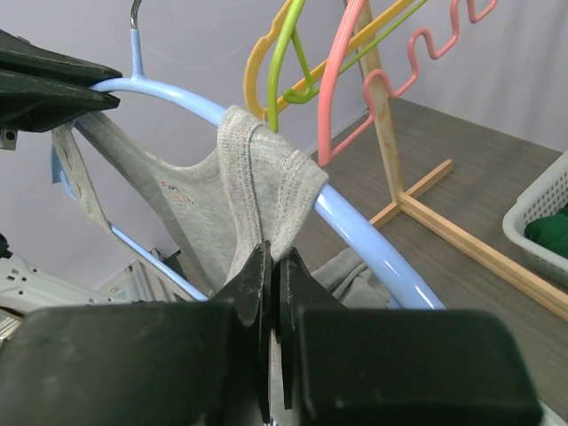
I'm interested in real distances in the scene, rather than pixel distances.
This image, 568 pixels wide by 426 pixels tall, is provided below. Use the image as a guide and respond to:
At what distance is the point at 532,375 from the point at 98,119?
1.811ft

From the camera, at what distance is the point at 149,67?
0.671 m

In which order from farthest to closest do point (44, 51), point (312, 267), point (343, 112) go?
point (343, 112), point (312, 267), point (44, 51)

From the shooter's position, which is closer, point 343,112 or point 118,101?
point 118,101

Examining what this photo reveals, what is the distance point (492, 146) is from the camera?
0.695m

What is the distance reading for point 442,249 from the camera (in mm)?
590

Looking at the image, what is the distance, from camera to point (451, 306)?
0.524 m

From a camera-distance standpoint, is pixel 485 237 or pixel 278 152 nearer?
pixel 278 152

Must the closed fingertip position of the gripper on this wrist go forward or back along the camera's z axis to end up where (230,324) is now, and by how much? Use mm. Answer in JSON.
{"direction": "back", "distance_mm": 110}

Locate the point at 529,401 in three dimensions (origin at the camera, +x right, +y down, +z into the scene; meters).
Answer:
(0.021, 0.016, 0.029)

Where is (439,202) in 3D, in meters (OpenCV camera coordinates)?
(0.292, -0.019, 0.655)

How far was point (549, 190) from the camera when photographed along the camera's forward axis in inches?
19.24

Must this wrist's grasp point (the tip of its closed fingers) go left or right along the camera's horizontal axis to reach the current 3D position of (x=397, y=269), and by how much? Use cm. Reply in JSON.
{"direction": "right", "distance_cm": 3.3}

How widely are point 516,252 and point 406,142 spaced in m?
0.349

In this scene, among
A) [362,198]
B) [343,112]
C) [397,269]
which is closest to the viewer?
[397,269]

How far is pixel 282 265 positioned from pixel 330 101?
15.3 centimetres

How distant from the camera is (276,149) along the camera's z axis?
0.383ft

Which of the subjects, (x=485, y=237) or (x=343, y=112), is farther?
(x=343, y=112)

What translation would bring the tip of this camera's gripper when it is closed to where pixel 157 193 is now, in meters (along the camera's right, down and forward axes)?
(-0.091, -0.032, 0.105)

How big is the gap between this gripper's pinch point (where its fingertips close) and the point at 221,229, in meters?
0.091

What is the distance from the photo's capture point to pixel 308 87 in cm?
30.0

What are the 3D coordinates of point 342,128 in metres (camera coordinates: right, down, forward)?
(0.155, -0.231, 0.949)

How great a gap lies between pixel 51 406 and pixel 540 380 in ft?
1.827

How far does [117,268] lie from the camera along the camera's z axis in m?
0.855

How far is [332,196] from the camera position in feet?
0.351

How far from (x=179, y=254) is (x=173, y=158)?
23.1cm

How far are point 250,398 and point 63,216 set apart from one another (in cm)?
81.5
